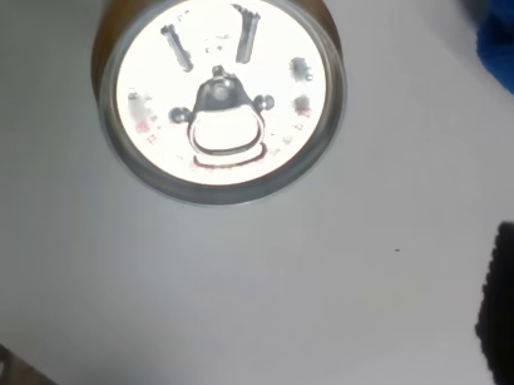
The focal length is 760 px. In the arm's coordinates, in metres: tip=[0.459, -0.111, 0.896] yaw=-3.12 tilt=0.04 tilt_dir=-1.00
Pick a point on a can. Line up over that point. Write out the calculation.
Can: at (217, 99)
Going straight down, the gripper lands at: (174, 111)
Error right in the image: about 0.010 m
Error up in the image: about 0.004 m
Image right, in the arm's axes = (cos(yaw), sin(yaw)) = (cos(-3.12), sin(-3.12)) = (-1.000, -0.022)
Image up, in the arm's axes = (-sin(yaw), cos(yaw)) = (0.022, -1.000)
Move = error right * image right + error up * image up = 0.010 * (-1.000, -0.022) + 0.004 * (0.022, -1.000) = (-0.010, -0.004) m
Target = tip + move = (0.459, -0.111) + (-0.010, -0.004) = (0.449, -0.115) m
Distance to move = sqrt((-0.010)^2 + (-0.004)^2) = 0.011 m
Lined up before the move (within 0.02 m)? 0.011 < 0.02, so yes
